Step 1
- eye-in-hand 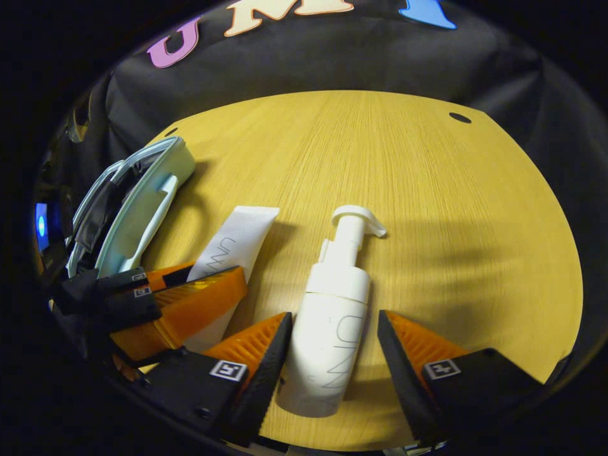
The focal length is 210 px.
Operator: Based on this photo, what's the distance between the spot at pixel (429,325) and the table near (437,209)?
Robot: Approx. 13.2 cm.
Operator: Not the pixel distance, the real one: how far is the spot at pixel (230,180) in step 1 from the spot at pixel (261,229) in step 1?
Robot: Approx. 14.0 cm.
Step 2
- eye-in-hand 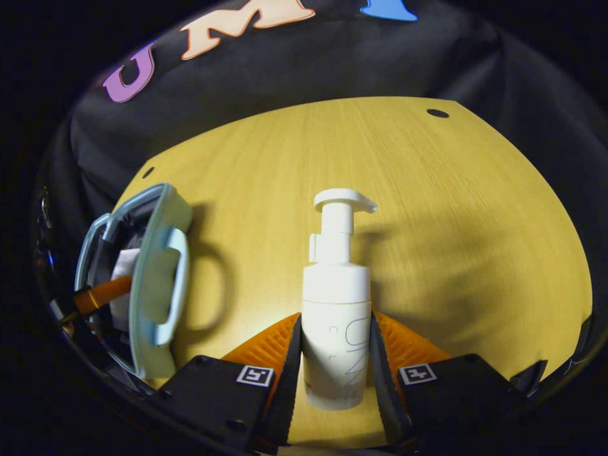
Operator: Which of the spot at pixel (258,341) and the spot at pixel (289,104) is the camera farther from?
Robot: The spot at pixel (289,104).
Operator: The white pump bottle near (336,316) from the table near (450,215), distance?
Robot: Approx. 19.2 cm.
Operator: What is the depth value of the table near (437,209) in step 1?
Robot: Approx. 17.8 cm.
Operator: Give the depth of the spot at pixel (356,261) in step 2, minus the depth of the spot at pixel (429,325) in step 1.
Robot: 7.3 cm.
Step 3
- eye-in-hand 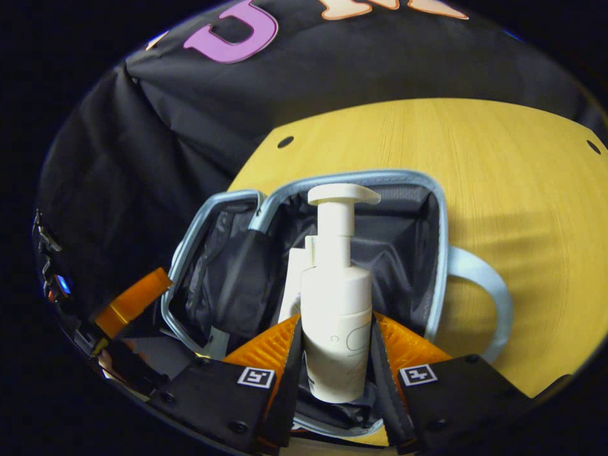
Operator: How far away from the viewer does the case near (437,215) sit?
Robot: Approx. 14.7 cm.
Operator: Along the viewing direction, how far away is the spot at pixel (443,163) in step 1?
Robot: Approx. 21.6 cm.
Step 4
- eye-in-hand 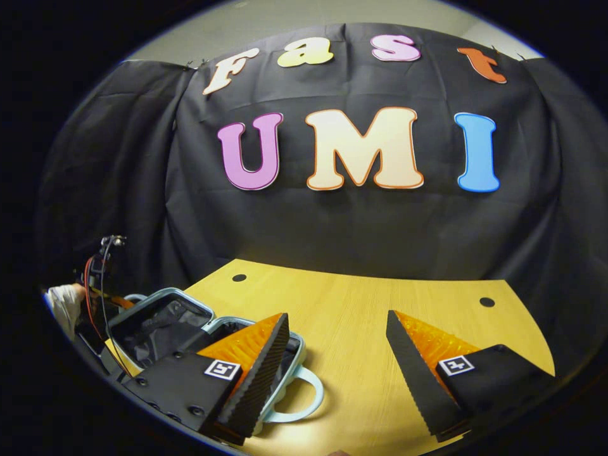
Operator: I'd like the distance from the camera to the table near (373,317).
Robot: Approx. 45.7 cm.
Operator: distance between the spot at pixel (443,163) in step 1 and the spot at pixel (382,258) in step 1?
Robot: Approx. 18.6 cm.
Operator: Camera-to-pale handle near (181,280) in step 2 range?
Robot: Approx. 16.2 cm.
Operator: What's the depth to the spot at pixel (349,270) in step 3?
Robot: Approx. 11.0 cm.
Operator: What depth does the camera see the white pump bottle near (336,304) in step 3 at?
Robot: Approx. 10.2 cm.
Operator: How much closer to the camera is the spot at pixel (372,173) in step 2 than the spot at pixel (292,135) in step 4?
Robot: 38.2 cm.
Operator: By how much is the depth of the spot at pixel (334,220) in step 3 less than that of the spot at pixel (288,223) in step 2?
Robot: 13.0 cm.
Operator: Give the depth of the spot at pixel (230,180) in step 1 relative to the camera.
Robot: Approx. 26.2 cm.
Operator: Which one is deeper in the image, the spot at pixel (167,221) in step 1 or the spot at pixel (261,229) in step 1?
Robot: The spot at pixel (167,221) in step 1.
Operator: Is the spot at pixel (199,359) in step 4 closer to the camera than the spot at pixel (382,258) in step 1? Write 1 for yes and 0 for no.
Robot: 1
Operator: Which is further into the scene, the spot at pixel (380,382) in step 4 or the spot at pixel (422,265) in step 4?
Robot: The spot at pixel (422,265) in step 4.
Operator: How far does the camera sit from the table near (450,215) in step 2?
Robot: Approx. 19.2 cm.
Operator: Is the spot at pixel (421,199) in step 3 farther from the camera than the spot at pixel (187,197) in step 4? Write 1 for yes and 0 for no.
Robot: 0
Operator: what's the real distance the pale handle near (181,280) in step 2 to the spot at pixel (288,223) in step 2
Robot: Approx. 14.2 cm.
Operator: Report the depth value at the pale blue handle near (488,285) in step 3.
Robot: Approx. 13.9 cm.
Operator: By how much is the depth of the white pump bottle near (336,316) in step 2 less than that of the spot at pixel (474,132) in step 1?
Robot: 14.9 cm.
